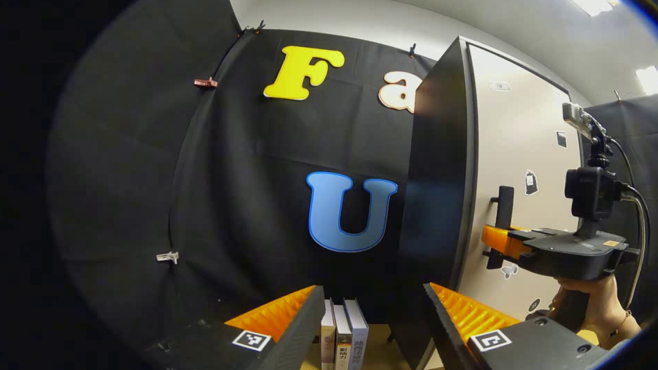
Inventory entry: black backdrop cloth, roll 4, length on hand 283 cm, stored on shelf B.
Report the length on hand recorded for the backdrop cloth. 283 cm
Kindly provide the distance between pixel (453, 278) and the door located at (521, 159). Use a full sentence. The real-world distance between pixel (453, 278) and the door located at (521, 159) is approximately 27.6 cm.
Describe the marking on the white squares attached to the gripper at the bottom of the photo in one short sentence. Each white square carries a black, square marker pattern like a simple QR code.
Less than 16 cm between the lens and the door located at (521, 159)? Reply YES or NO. NO
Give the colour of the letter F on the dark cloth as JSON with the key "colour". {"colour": "yellow"}
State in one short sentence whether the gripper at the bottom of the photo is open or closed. The gripper is open, with a gap between its two fingers.
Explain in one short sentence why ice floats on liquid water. Ice floats because it is less dense than liquid water.
